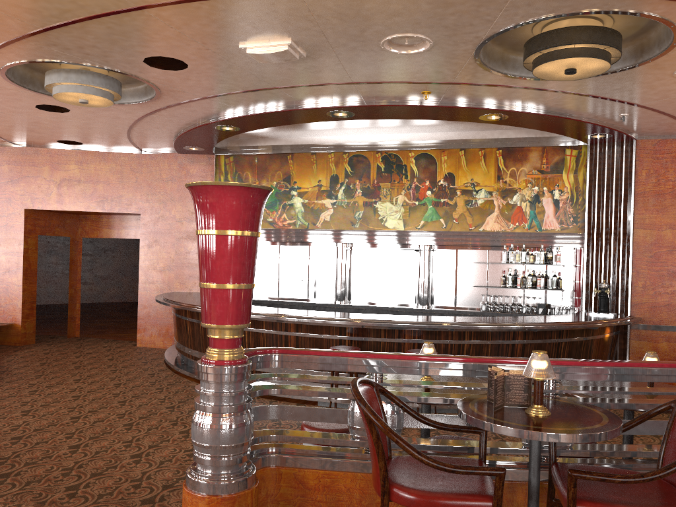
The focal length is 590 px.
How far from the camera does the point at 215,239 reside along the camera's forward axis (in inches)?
97.1

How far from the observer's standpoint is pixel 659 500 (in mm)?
2212

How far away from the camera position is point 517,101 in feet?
22.2

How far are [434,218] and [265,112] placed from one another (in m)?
3.45

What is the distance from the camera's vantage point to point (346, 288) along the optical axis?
1000cm

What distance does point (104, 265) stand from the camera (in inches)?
814

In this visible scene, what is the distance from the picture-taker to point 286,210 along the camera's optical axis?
33.7ft

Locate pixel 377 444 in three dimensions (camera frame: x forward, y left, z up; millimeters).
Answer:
(2247, -151, -702)

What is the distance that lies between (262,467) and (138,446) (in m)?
2.88

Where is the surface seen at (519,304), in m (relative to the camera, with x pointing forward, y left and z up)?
(9.09, -2.81, -0.66)

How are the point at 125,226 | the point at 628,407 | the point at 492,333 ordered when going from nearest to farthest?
the point at 628,407 < the point at 492,333 < the point at 125,226

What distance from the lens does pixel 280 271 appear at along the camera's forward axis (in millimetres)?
10504

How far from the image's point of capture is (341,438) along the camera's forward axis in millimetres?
2821

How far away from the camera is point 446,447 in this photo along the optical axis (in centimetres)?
276

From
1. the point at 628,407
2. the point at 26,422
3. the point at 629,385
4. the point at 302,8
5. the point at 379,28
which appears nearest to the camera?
the point at 628,407

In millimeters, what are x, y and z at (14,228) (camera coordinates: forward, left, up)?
(10472, 5781, 600)

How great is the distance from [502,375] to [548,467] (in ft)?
1.80

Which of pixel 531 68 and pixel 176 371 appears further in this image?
pixel 176 371

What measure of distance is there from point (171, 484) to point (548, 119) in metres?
5.93

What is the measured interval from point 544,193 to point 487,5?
5.22 m

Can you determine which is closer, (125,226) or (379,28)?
(379,28)

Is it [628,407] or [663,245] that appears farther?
[663,245]

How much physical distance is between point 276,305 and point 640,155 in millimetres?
6054
